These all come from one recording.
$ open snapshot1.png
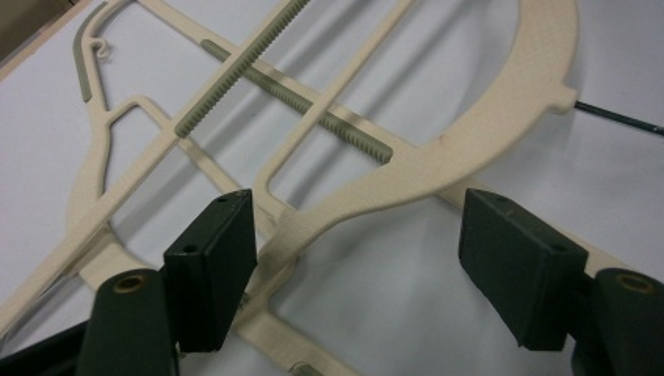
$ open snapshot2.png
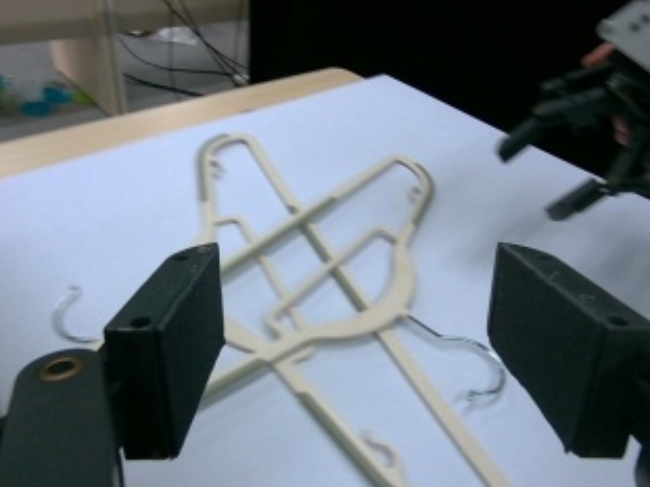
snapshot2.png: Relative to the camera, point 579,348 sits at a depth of 7cm.
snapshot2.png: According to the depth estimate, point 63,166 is 42cm from the camera.
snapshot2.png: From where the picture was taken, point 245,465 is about 25cm away.
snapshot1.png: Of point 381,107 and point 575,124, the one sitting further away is point 381,107.
